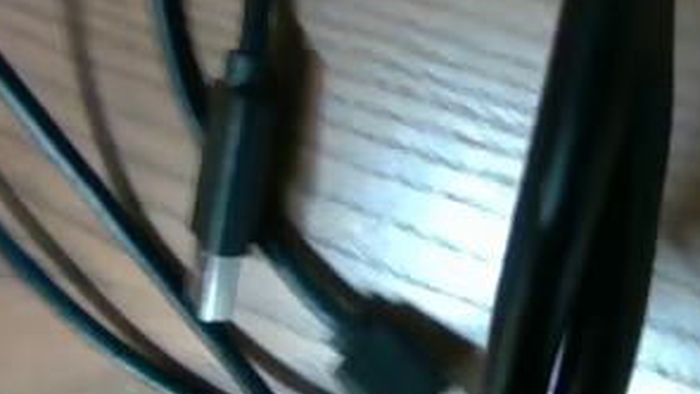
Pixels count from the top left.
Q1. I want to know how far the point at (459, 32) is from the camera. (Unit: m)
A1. The depth is 0.120 metres.

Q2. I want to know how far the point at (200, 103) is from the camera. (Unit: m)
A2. The depth is 0.146 metres.

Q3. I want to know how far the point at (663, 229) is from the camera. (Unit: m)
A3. The depth is 0.113 metres.

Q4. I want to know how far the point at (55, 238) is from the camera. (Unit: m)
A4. The depth is 0.174 metres.

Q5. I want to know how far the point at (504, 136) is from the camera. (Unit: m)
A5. The depth is 0.121 metres.

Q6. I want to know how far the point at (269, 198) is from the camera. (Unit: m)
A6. The depth is 0.146 metres.

